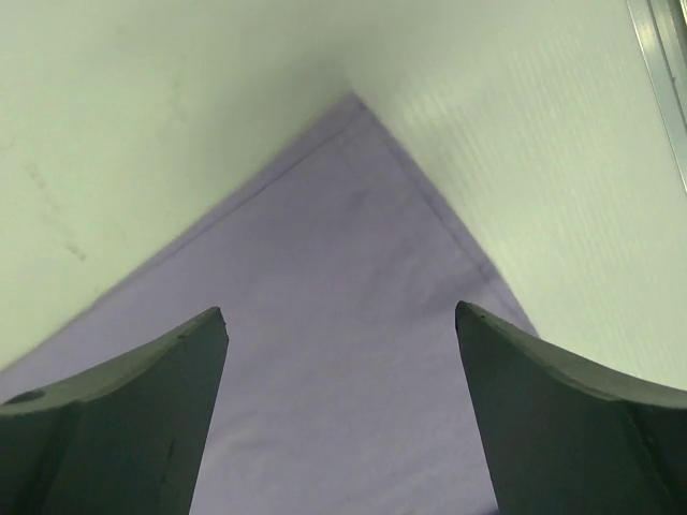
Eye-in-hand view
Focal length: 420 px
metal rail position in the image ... 660,64
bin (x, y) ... Not in this picture.
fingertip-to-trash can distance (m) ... Not found.
